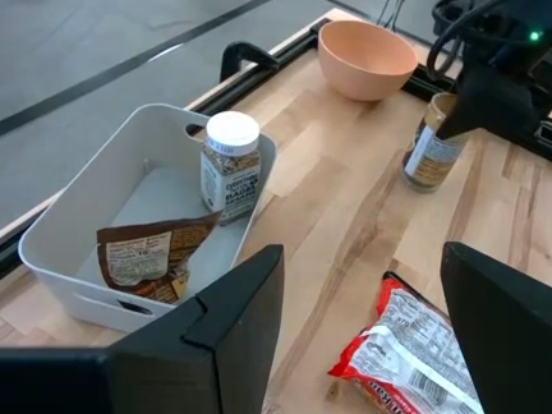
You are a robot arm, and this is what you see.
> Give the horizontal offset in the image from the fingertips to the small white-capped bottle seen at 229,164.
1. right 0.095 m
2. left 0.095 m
2
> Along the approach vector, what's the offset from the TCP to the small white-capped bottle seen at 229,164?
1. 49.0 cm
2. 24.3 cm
2
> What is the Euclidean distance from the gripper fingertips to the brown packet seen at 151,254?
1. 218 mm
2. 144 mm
1
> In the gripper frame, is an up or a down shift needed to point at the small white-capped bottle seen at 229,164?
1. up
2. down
2
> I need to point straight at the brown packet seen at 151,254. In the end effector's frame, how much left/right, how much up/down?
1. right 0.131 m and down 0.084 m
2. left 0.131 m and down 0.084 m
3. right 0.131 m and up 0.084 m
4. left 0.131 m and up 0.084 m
2
